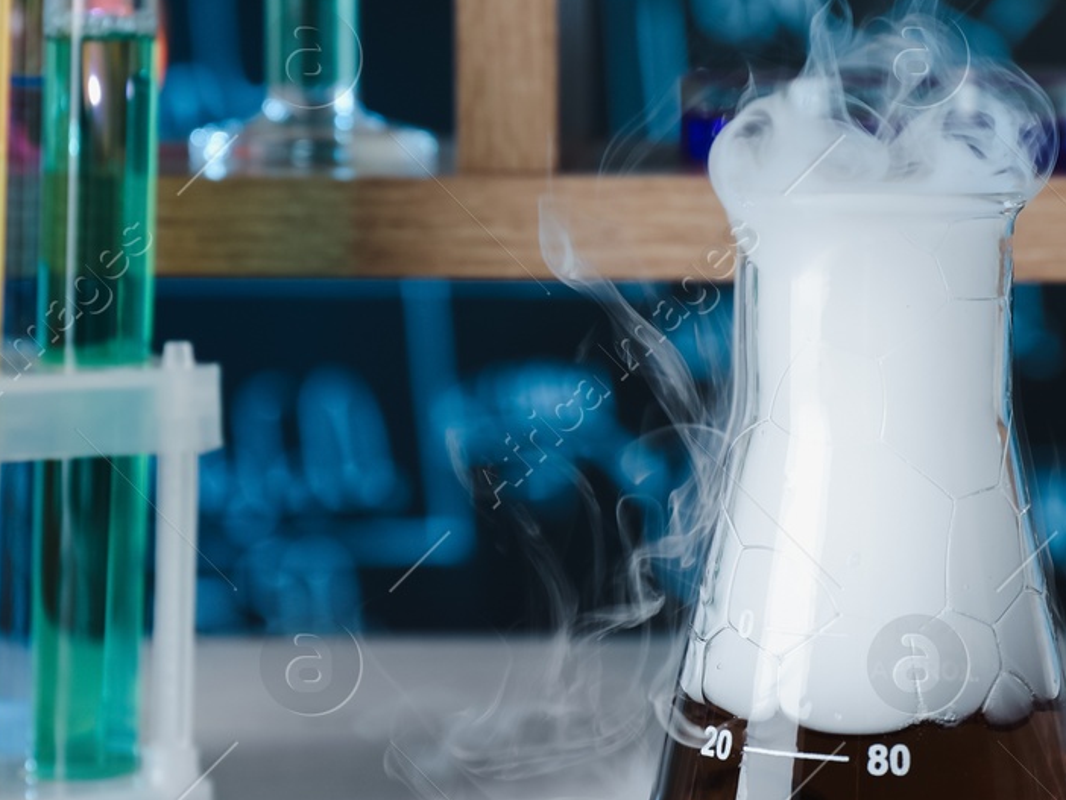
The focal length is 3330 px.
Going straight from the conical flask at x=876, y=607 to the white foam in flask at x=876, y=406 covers 2.6 cm.
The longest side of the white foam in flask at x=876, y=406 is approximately 9.1 cm.
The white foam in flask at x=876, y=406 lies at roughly 43.8 cm from the camera.
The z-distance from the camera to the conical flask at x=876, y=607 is 43.6 cm.
